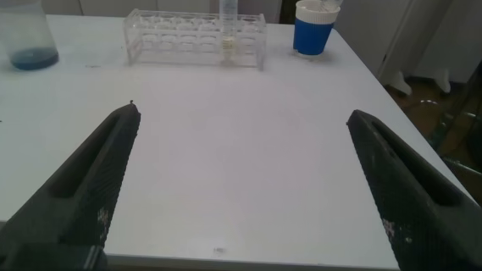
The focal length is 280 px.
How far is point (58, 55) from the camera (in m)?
0.494
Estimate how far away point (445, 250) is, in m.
0.067
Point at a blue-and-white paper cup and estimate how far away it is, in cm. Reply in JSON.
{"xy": [313, 22], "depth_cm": 47.9}
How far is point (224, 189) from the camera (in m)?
0.284
